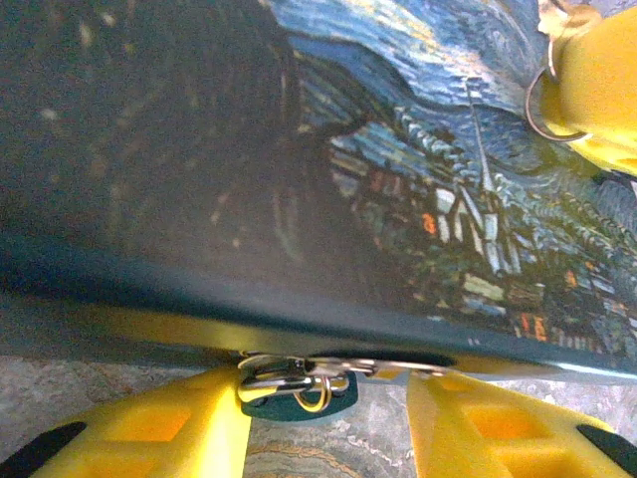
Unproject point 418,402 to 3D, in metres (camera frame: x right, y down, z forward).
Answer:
(0.021, 0.034, 0.082)

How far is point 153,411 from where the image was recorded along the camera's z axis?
0.07 metres

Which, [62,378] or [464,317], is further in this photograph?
[62,378]

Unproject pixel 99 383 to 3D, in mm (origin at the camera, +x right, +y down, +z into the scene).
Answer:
(-49, 32, 86)

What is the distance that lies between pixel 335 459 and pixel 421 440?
44mm

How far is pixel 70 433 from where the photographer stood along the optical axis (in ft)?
0.20

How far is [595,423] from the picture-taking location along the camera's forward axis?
63mm

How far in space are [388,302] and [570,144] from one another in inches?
2.72

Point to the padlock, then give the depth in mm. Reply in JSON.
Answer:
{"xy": [291, 384], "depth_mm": 83}

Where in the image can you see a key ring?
(530,108)

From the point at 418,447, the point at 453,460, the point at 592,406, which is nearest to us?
the point at 453,460

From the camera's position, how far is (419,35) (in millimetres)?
69

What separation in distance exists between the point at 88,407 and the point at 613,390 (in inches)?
10.59

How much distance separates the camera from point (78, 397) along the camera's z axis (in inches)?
3.29

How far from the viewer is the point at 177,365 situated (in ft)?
0.31

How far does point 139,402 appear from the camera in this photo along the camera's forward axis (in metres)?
0.07

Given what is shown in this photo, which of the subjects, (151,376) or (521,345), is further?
(151,376)

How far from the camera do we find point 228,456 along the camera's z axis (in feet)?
0.25

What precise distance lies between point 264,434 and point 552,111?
10.5cm
